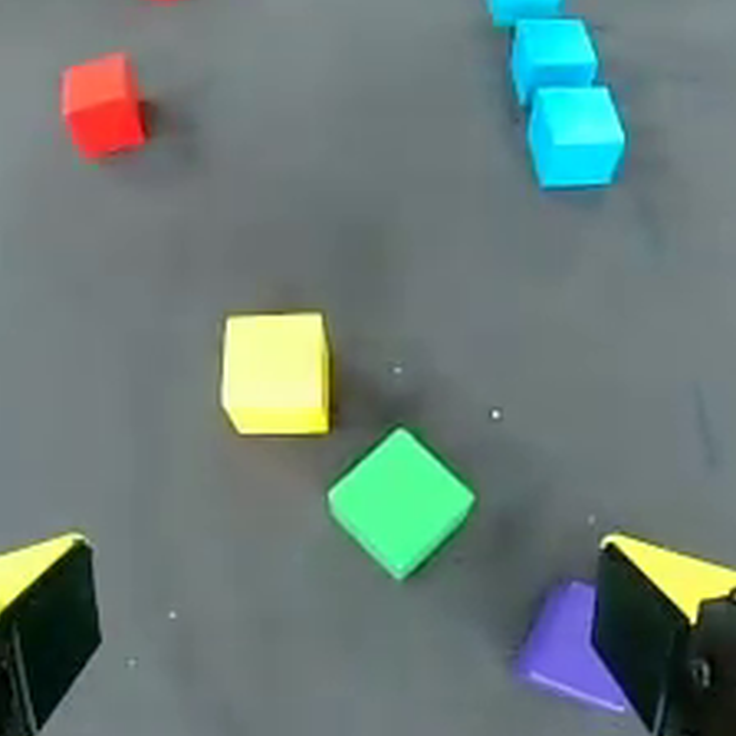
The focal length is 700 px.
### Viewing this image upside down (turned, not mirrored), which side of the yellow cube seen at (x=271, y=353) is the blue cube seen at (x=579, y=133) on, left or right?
left

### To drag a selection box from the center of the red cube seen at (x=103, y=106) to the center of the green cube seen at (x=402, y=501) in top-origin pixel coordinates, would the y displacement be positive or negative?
positive

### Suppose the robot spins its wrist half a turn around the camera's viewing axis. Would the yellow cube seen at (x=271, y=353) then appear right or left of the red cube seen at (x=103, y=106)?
left

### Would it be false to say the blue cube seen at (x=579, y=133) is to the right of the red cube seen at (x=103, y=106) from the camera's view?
no

